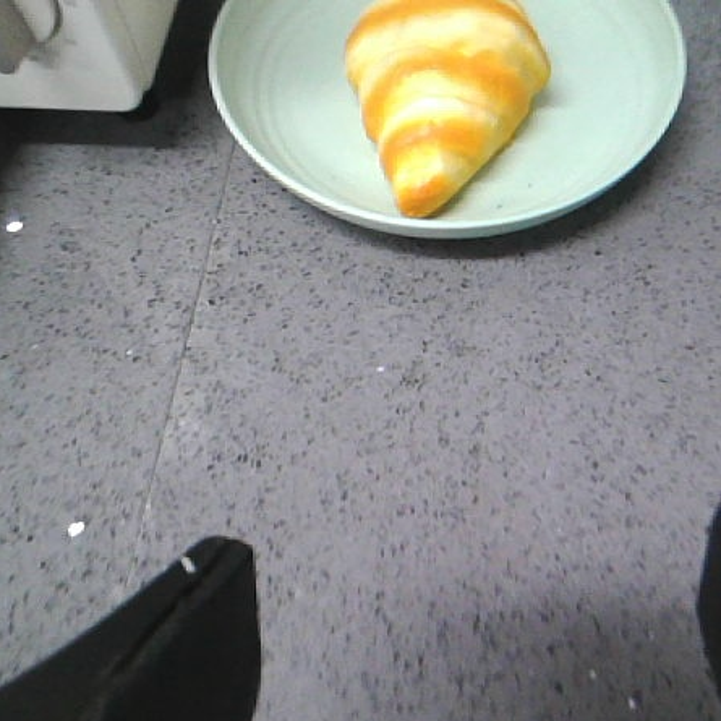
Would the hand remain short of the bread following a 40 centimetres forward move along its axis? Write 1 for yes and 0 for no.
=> 0
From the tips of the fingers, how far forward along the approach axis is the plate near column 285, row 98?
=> approx. 27 centimetres
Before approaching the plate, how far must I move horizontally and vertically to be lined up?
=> 8 centimetres to the left and 6 centimetres up
